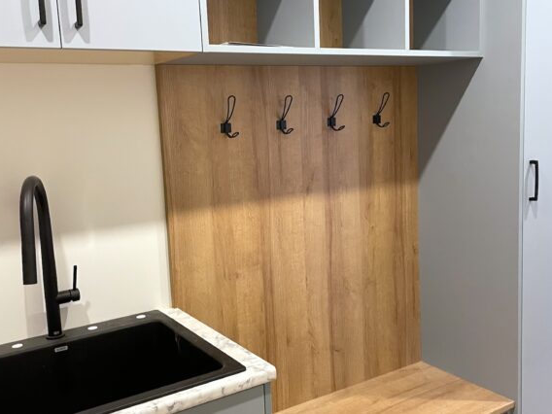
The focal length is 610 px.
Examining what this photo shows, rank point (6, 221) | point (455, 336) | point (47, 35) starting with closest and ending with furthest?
point (47, 35)
point (6, 221)
point (455, 336)

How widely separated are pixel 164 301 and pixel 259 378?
562 millimetres

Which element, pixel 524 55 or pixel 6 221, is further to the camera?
pixel 524 55

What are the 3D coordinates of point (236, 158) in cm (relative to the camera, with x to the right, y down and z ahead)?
(-12, -15, 193)

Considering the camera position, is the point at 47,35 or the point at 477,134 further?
the point at 477,134

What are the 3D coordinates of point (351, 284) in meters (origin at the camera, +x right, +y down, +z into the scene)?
(0.28, 0.29, 2.26)

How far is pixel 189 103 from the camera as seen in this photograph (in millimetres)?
1818

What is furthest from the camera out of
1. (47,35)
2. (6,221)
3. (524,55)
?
(524,55)

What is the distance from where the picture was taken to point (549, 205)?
83.1 inches

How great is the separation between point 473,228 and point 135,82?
129 centimetres

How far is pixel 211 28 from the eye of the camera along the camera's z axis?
185cm

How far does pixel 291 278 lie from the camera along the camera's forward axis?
2.11 metres

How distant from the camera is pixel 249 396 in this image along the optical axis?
142 cm

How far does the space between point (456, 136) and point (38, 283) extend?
58.7 inches

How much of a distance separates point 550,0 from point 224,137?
1.14 metres

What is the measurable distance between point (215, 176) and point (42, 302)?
2.02 feet

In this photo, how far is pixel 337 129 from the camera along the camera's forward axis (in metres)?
2.13

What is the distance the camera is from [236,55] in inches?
64.6

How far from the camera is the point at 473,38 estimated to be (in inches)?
82.1

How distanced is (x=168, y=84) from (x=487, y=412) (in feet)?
4.93

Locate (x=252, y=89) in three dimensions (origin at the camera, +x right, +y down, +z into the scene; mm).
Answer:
(-76, -372, 1943)

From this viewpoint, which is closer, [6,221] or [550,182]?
[6,221]

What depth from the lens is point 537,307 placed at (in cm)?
215
